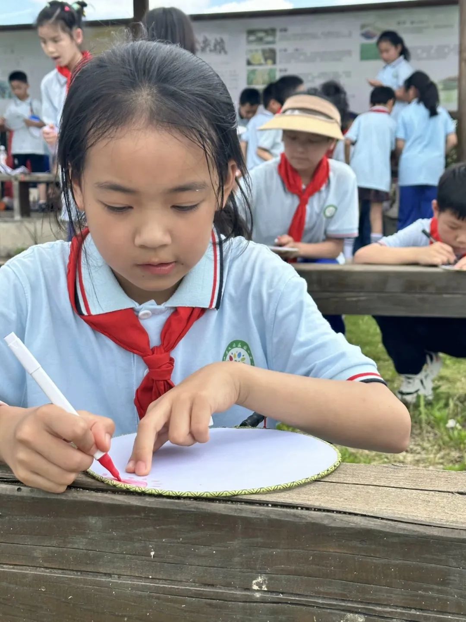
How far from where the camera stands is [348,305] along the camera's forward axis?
117 inches

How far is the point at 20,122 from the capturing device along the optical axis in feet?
27.0

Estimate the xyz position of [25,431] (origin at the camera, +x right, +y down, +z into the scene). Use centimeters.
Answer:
(-25, 14, 85)

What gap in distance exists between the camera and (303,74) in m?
7.73

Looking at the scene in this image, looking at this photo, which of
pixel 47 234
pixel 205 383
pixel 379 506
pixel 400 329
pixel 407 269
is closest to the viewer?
pixel 379 506

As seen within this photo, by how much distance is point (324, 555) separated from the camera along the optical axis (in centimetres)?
74

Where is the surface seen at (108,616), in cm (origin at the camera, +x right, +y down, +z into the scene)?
(-14, 34, 78)

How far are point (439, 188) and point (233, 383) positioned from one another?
2496 millimetres

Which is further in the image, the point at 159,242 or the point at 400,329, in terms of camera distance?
the point at 400,329

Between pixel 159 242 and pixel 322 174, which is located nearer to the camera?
pixel 159 242

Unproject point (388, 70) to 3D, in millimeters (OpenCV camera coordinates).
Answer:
(1564, -2420, 7152)

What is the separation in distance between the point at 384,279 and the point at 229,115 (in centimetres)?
182

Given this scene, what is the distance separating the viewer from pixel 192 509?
2.51 feet

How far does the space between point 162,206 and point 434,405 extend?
2.82m

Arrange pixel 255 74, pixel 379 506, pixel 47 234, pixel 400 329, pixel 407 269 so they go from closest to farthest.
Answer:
pixel 379 506 → pixel 407 269 → pixel 400 329 → pixel 47 234 → pixel 255 74

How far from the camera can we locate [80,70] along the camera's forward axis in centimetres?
125

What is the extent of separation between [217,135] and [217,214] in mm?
334

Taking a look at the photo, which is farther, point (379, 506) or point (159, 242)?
point (159, 242)

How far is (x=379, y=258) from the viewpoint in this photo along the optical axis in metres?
3.12

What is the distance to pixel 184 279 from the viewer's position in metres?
1.33

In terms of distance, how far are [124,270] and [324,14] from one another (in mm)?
7227

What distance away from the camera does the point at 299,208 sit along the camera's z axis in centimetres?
359

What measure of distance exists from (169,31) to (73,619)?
265 centimetres
